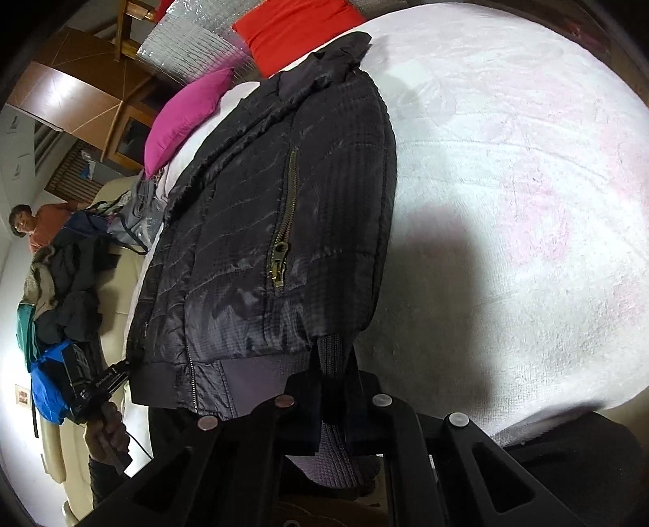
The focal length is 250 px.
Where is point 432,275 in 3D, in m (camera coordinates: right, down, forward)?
(0.057, -0.006, 0.129)

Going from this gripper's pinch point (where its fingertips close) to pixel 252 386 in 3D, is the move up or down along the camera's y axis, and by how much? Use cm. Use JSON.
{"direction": "down", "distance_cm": 4.2}

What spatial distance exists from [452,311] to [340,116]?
0.17 metres

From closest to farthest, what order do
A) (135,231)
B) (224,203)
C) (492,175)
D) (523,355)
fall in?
1. (523,355)
2. (492,175)
3. (224,203)
4. (135,231)

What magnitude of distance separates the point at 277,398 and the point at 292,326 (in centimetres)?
6.5

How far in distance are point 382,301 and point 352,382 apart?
0.205 feet

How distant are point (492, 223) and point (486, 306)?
0.150 ft

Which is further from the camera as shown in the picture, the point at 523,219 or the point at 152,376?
the point at 152,376

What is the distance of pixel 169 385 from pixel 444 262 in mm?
346

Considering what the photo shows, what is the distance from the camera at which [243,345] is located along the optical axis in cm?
16.8

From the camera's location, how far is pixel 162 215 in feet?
2.35

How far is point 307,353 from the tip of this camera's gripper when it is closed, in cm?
2.2

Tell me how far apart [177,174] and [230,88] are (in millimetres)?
360

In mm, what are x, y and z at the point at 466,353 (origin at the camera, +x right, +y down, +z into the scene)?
(70, 34, 110)

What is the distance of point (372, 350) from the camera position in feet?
0.46

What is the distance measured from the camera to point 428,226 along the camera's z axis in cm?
13.5

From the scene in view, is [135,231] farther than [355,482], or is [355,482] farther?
[135,231]

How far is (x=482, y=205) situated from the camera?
117 millimetres

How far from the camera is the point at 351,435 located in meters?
0.07

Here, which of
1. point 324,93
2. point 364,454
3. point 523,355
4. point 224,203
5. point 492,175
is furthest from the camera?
point 224,203

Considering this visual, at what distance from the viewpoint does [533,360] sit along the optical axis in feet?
0.29

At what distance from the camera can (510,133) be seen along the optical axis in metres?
0.11

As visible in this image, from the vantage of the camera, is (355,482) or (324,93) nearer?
(355,482)

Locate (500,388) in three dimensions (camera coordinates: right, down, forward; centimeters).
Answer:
(8.5, 5.1, 9.4)

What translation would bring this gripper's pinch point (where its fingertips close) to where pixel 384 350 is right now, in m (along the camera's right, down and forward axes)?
(0.031, 0.000, 0.008)

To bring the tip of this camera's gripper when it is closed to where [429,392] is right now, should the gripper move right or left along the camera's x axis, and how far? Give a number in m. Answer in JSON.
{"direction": "right", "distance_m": 0.052}

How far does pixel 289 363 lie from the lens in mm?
156
